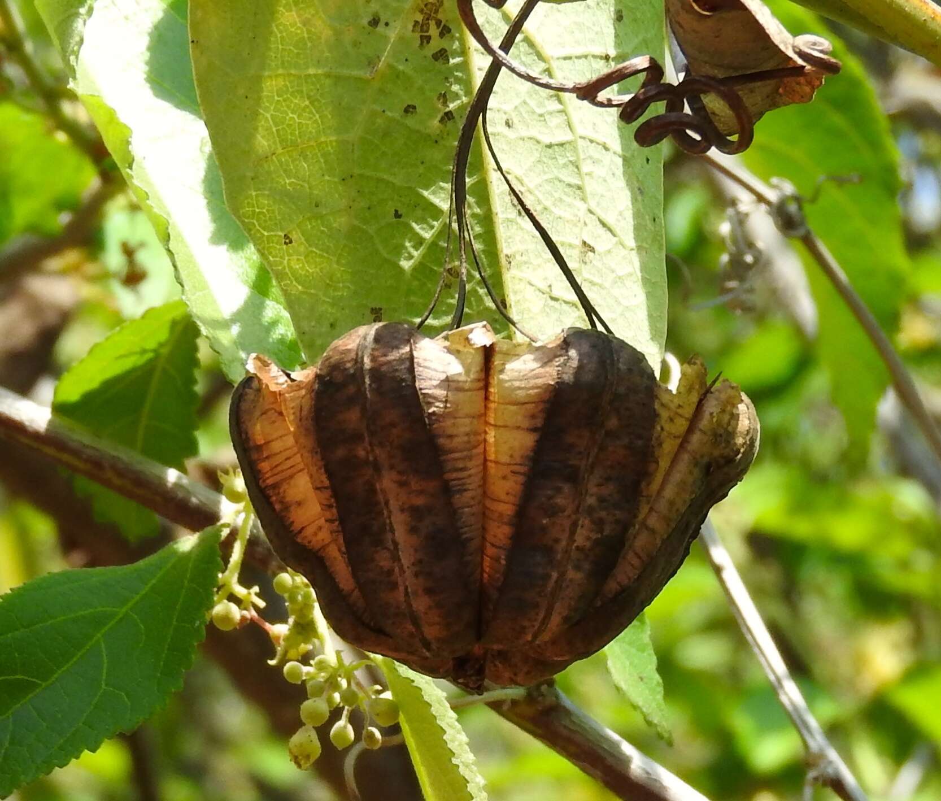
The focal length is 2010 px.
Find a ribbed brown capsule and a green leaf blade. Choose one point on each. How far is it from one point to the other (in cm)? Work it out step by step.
Ribbed brown capsule: pixel (487, 488), depth ≈ 14.5 cm
Green leaf blade: pixel (138, 402), depth ≈ 22.6 cm
Difference across the image ≈ 3.9 cm
Depth difference = 22.6 - 14.5 = 8.1 cm
Total distance = √(difference across the image² + depth difference²) = √(3.9² + 8.1²) = 9.0 cm
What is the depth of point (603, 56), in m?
0.175
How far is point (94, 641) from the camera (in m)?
0.182
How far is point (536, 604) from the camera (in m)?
0.144
